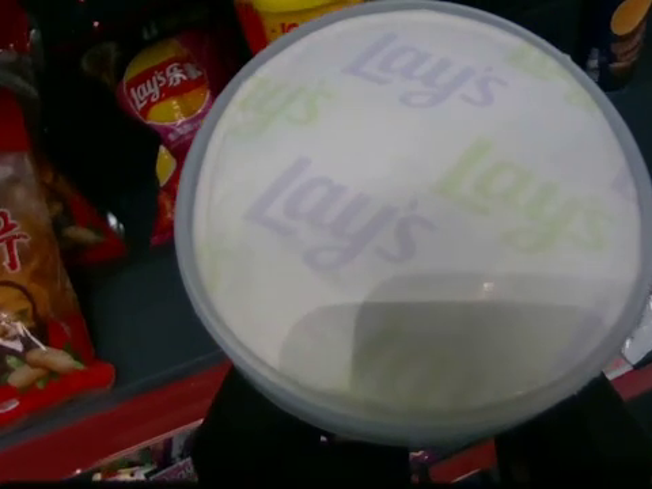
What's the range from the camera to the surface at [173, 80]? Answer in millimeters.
404 millimeters

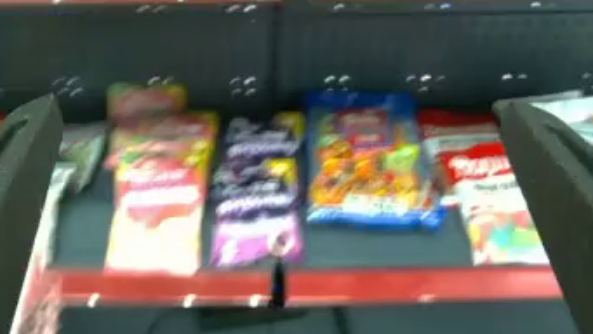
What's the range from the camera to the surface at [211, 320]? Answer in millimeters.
1050 millimeters

